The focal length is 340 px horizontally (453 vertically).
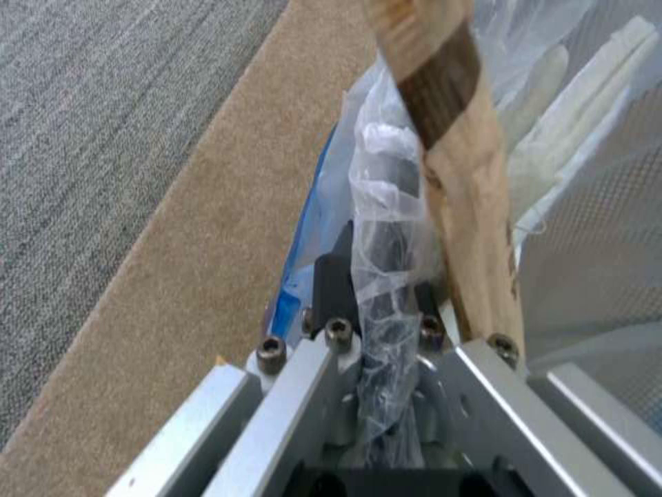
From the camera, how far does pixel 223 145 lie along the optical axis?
45.5 centimetres

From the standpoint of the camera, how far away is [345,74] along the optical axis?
54.6 centimetres

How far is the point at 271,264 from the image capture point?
411 mm

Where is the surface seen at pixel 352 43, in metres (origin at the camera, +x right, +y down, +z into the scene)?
(0.037, -0.271, 0.577)

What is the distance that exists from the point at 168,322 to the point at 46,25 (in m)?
0.393

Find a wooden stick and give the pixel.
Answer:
(462,192)

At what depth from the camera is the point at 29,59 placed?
449 mm

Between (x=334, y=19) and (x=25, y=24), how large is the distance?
46.0 cm

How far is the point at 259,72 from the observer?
1.681 ft

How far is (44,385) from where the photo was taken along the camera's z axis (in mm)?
327

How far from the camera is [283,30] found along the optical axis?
55.5cm

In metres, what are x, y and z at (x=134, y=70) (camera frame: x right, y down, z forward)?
(-0.278, -0.194, 0.472)

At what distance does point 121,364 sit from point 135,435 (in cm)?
5.7

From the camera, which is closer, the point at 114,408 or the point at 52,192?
the point at 114,408

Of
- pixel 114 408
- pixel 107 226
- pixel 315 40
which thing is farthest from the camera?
pixel 315 40

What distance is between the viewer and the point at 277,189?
0.448 m

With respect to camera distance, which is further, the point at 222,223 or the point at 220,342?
the point at 222,223

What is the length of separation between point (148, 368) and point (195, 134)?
0.774ft
